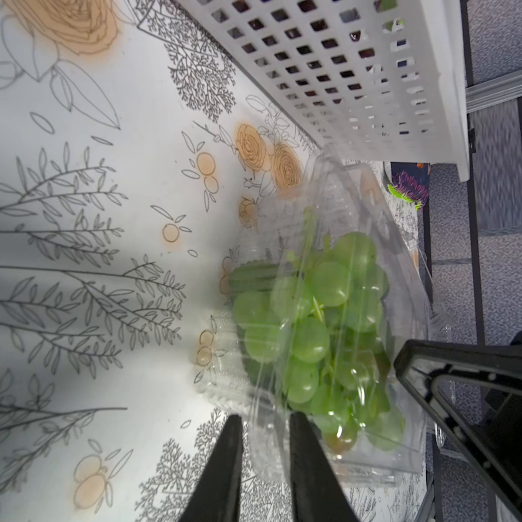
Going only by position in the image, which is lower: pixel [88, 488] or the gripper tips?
pixel [88, 488]
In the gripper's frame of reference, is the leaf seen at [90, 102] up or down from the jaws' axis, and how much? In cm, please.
up by 8.8
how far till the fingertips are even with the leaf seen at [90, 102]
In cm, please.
6.1
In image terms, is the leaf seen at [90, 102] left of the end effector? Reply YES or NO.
YES
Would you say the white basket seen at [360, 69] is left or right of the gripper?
right
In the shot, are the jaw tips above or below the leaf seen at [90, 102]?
below
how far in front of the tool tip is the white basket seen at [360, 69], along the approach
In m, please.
0.106
